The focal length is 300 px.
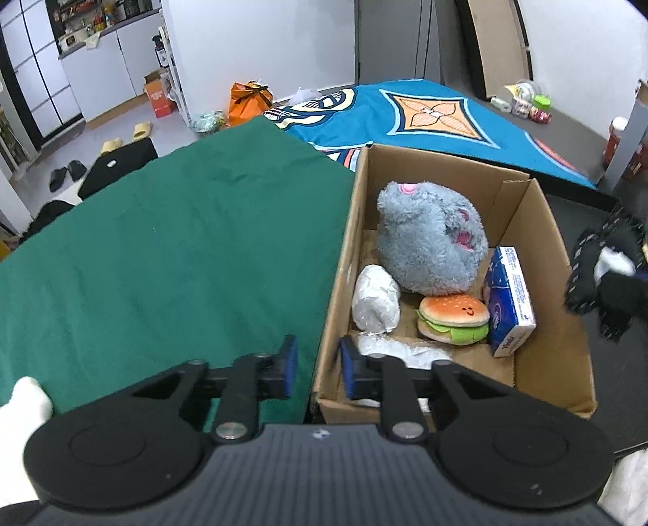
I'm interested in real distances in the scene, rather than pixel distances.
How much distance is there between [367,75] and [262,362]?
167.1 cm

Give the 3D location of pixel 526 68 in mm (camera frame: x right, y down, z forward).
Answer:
(656, -638, 621)

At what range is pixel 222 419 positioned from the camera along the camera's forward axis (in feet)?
0.205

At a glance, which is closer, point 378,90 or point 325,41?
point 378,90

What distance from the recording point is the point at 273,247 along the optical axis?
0.299 m

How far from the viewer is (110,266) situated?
300 mm

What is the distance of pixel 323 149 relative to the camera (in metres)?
0.395

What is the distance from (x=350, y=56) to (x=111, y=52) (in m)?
1.722

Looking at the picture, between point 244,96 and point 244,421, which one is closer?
point 244,421

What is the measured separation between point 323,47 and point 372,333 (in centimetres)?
152.5

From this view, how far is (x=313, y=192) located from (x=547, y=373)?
295 millimetres

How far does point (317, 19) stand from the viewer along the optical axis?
3.500 ft

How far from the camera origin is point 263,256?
0.959ft

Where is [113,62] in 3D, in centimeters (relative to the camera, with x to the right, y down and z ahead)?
(-150.4, -151.1, 140.4)

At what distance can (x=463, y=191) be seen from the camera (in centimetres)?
22.5

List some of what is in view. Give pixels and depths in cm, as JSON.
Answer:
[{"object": "green cloth", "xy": [161, 251], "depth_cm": 30.6}, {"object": "cardboard box", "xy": [538, 226], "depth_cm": 18.4}, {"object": "white wad", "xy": [376, 299], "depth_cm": 19.4}, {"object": "burger plush", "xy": [453, 319], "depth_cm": 18.6}, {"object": "grey plush mouse", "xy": [429, 247], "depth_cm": 18.9}, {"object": "blue tissue pack", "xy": [510, 299], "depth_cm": 16.8}]

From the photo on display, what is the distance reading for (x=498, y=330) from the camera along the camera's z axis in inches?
7.03

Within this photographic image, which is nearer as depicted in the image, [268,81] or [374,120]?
[374,120]
